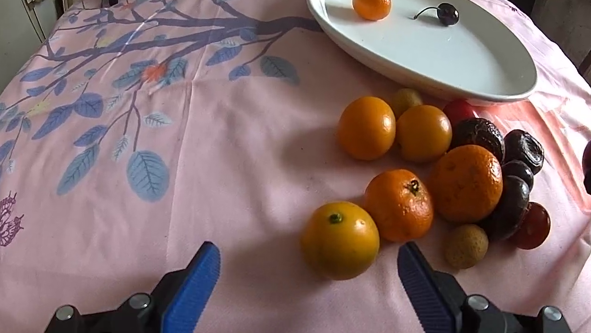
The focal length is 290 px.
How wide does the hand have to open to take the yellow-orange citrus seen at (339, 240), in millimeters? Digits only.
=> 34
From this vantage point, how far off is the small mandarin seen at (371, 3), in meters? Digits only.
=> 0.241
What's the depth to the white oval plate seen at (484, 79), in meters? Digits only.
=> 0.229
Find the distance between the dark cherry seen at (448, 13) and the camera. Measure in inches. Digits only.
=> 10.6
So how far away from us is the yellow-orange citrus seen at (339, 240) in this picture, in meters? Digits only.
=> 0.113
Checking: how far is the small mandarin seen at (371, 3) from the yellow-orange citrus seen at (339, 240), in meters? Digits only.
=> 0.236
